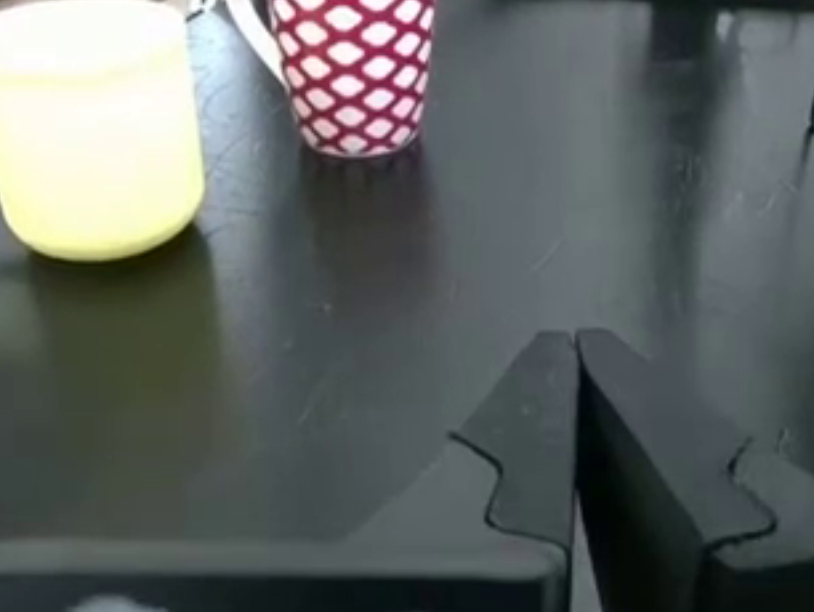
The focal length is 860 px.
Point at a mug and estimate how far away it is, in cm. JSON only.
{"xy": [70, 67], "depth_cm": 31.7}
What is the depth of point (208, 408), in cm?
29.6
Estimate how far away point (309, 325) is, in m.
0.34
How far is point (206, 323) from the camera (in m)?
0.34
